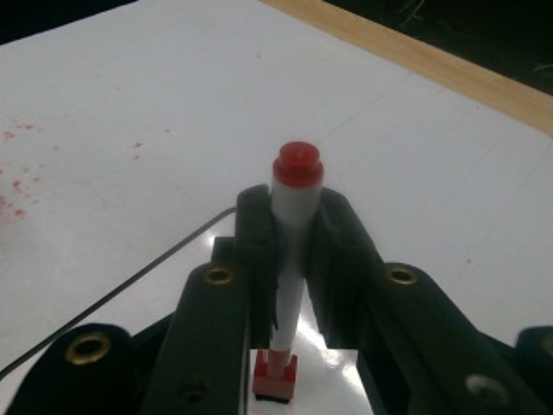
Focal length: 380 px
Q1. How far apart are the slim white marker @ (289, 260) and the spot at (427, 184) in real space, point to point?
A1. 7.3 inches

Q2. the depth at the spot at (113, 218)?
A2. 8.3 inches

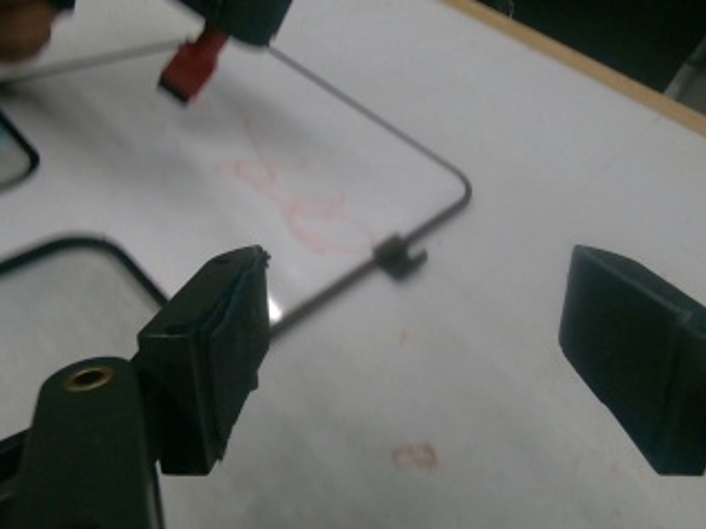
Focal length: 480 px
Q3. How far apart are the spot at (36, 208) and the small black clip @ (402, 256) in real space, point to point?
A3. 5.9 inches

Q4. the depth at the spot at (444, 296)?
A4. 7.9 inches

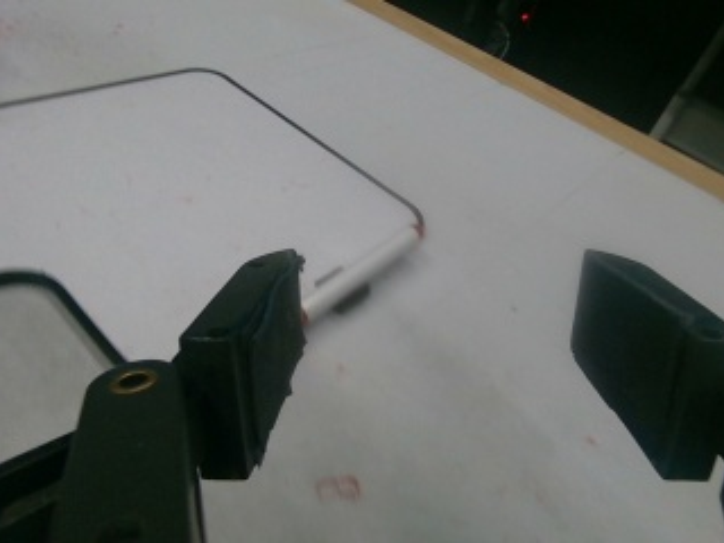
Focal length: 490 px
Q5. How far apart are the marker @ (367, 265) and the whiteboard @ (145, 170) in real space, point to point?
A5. 4.8 inches

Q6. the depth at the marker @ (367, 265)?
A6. 9.1 inches

